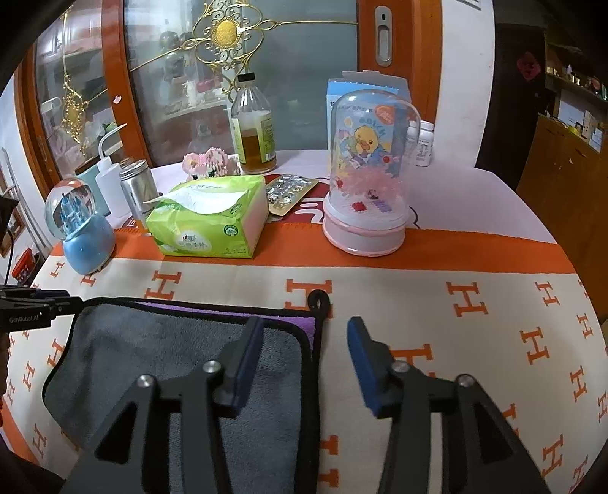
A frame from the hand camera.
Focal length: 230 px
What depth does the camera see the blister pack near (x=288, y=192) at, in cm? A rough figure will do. Its depth is about 35cm.
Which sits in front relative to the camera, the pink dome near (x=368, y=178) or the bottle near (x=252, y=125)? Looks like the pink dome.
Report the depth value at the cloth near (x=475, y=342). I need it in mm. Its depth is about 174mm.
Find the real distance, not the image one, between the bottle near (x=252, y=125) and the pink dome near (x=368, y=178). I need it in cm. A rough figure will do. They're about 26cm apart.
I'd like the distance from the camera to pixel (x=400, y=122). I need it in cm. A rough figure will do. It's roughly 17cm from the lens.
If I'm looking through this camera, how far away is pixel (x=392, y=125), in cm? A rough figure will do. Depth: 17cm.
